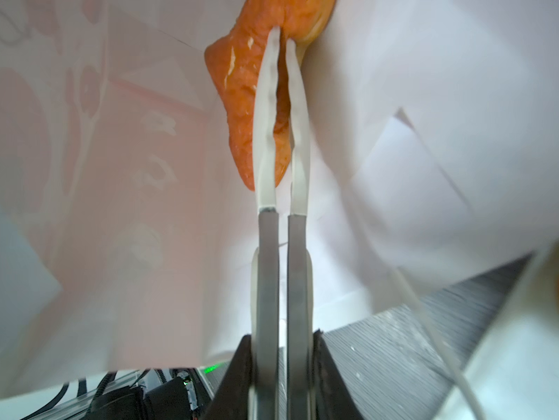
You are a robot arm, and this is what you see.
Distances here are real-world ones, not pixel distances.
> How far apart, point to point, are pixel (x=289, y=316) and pixel (x=538, y=262)?
4.1 inches.
> How far apart, point to point, are pixel (x=546, y=327) and pixel (x=303, y=361)?
4.1 inches.
> How far apart, point to point, are pixel (x=265, y=260) and pixel (x=415, y=350)?
4.6 inches.
> Work out how far pixel (x=265, y=260) is from the camera's viewpoint.
3.3 inches.
> Is the separation between pixel (x=500, y=97) and the camera under 6.7 inches? Write 1 for yes and 0 for no.
1
> Estimate how far from the lens pixel (x=538, y=262) is.
3.7 inches.
> Which one is farther, camera-wise: pixel (x=415, y=350) or pixel (x=546, y=327)?
Pixel (x=415, y=350).
